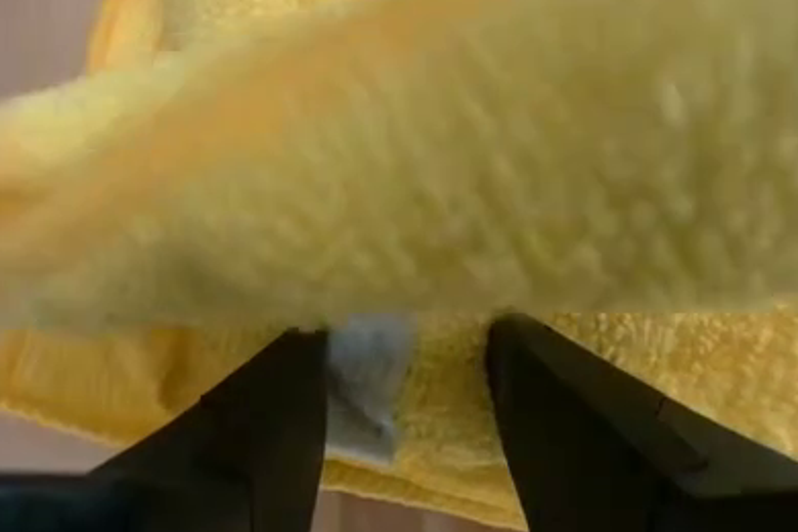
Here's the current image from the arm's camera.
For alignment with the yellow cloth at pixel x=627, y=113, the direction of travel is right.
